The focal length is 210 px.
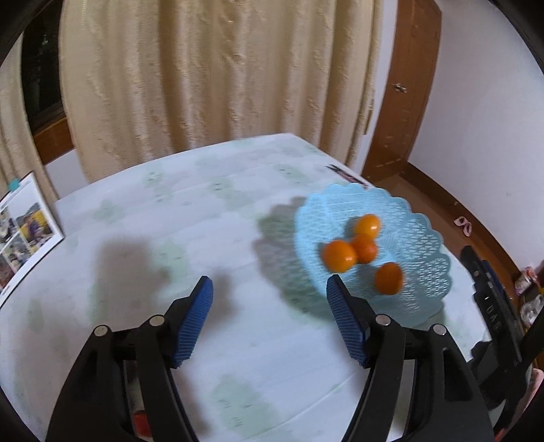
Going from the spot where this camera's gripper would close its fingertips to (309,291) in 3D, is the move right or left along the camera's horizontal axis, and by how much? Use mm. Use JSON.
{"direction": "right", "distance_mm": 45}

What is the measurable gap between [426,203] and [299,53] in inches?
77.74

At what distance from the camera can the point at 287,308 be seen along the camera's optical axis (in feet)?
0.689

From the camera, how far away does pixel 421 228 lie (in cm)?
25.0

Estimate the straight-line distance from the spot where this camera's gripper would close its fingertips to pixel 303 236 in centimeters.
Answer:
11.4

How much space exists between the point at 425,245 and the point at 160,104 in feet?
2.436

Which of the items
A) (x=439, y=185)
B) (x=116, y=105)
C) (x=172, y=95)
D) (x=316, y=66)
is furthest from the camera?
(x=439, y=185)

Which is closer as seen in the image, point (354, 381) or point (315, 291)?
point (354, 381)

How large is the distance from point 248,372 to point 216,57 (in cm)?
71.8

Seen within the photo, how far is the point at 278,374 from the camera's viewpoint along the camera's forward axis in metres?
0.160

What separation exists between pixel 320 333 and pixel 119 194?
0.401 m

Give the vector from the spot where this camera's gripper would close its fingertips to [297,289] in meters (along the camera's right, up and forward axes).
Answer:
(0.031, -0.039, 0.097)

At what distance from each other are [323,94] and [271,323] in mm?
816

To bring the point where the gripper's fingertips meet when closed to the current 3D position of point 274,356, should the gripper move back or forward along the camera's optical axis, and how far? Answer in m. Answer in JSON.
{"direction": "forward", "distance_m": 0.042}

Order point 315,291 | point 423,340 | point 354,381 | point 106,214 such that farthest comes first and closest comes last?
1. point 106,214
2. point 315,291
3. point 354,381
4. point 423,340

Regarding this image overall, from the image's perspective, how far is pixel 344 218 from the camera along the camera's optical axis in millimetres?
291

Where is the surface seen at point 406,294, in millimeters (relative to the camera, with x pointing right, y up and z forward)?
(171, -88, 211)

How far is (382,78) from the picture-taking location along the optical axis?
949mm

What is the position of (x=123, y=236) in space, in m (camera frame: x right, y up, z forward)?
(-0.220, -0.018, 0.259)

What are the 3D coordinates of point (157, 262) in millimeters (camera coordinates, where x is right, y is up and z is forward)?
(-143, -48, 236)

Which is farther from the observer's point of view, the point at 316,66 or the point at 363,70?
the point at 363,70

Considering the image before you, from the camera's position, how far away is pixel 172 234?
27.2 centimetres

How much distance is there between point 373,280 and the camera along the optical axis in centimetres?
23.4

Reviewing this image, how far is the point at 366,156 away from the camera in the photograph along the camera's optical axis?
55.57 inches

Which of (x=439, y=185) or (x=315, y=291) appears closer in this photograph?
(x=315, y=291)

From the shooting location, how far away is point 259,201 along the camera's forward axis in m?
0.331

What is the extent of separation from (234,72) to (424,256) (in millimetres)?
624
